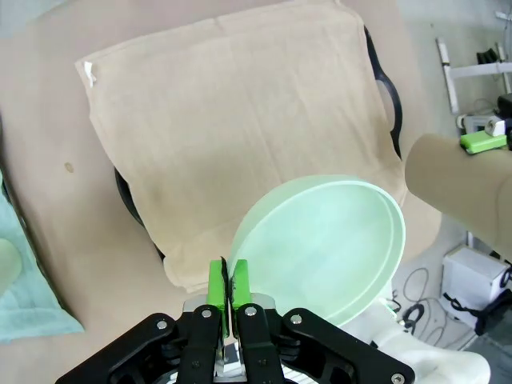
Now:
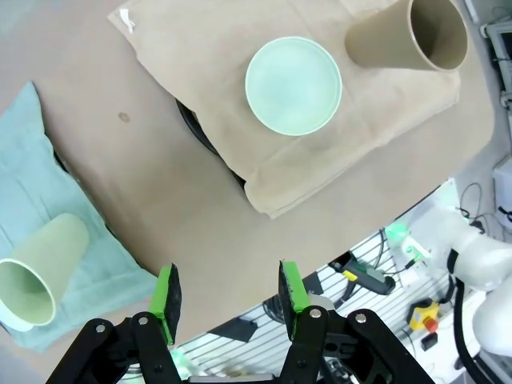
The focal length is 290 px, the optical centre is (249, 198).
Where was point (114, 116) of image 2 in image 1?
[60, 164]
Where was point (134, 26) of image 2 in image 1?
[95, 81]
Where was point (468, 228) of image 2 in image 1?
[391, 324]
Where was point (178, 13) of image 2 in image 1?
[138, 78]
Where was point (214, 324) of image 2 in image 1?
hidden
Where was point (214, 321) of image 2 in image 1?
hidden
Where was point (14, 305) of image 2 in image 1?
out of view
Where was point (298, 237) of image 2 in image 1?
hidden
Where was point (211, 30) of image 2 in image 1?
[164, 103]
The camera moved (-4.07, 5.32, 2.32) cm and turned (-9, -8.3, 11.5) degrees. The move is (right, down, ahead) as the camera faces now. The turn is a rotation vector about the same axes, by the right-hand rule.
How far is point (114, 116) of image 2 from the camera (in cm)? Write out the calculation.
Match in image 1: (60, 164)
Lens distortion: too large to triangulate
Depth ≈ 34.4 cm
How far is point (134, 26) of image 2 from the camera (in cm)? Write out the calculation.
Match in image 1: (95, 81)
Lens distortion: too large to triangulate
Depth ≈ 30.9 cm
